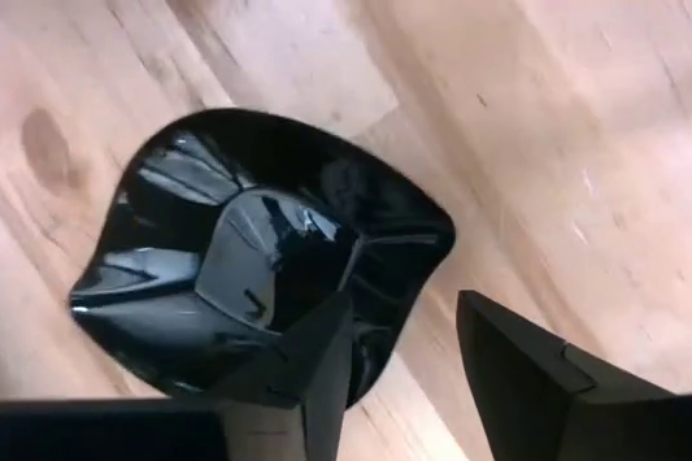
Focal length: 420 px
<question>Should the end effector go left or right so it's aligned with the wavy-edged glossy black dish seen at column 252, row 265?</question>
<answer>left</answer>
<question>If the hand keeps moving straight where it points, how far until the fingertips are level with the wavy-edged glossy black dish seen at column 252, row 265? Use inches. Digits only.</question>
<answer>0.6</answer>
